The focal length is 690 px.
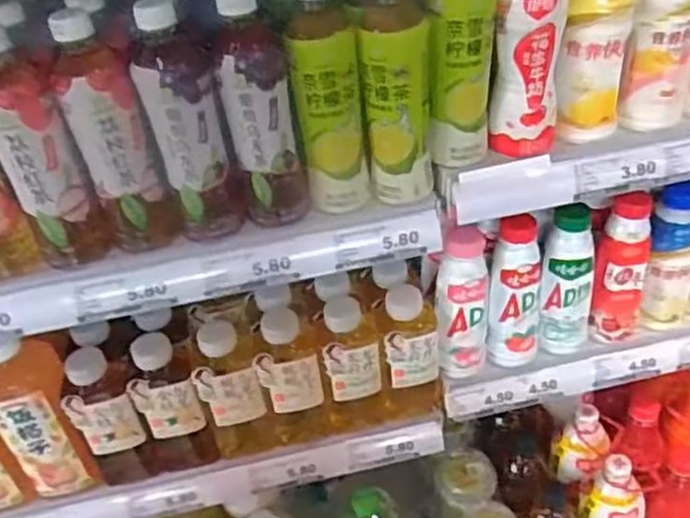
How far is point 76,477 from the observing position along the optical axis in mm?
770

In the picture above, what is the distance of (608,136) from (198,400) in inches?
19.83

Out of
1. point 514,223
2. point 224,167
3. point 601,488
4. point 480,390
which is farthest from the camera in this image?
point 601,488

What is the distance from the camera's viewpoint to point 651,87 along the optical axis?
2.072ft

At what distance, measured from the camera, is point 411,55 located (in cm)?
55.5

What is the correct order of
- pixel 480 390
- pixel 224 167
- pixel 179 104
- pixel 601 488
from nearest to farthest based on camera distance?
pixel 179 104 < pixel 224 167 < pixel 480 390 < pixel 601 488

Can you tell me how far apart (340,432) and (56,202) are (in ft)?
1.431

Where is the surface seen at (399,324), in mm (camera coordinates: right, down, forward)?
(59, 70, 739)

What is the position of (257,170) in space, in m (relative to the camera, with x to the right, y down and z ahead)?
(-0.076, -0.077, 0.599)

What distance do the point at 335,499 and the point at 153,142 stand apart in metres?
0.786

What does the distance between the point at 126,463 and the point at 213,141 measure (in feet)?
1.416

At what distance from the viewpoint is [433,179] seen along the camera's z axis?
0.648m

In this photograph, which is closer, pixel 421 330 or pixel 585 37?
pixel 585 37

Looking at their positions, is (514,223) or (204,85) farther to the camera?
(514,223)

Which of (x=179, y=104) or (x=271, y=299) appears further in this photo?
(x=271, y=299)

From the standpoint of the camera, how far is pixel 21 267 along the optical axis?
624 millimetres

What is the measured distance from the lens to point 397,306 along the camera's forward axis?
0.738 m

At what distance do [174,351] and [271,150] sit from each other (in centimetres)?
26.6

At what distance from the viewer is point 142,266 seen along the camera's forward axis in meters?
0.614

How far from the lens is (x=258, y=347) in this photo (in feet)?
2.493

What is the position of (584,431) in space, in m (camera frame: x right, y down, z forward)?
(0.328, 0.237, 0.937)

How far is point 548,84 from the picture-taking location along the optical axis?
611 mm

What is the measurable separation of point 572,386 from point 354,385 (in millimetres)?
273
